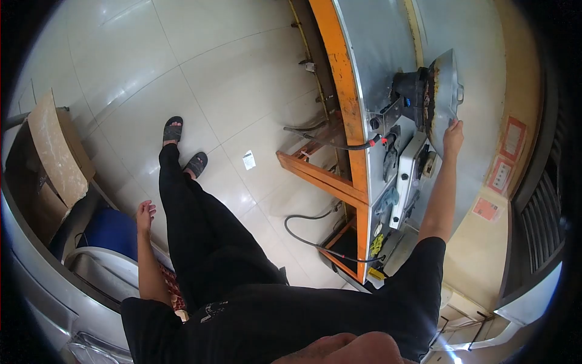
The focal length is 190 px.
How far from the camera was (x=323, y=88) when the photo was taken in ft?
4.870

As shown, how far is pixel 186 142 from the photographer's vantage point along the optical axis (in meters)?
0.996

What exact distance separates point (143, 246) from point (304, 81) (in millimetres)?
1479

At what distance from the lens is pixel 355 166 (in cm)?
82.5

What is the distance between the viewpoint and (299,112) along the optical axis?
1433 millimetres

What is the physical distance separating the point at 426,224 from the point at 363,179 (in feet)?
1.684

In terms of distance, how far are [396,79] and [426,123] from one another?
12.13 inches

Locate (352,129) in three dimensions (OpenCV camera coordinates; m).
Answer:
(0.255, -0.200, 0.678)

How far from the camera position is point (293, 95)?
135.7 cm

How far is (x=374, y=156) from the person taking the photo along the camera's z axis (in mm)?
749

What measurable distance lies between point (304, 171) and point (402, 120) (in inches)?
27.64

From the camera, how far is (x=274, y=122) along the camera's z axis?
53.13 inches

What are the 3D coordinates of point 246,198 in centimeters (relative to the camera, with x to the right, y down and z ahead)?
(-31.7, 14.1, 142.6)

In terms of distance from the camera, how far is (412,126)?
3.159 ft

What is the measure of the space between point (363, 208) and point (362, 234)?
0.910ft

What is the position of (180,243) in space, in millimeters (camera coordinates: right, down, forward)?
(-326, 191, 482)

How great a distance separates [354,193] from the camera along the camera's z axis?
936mm
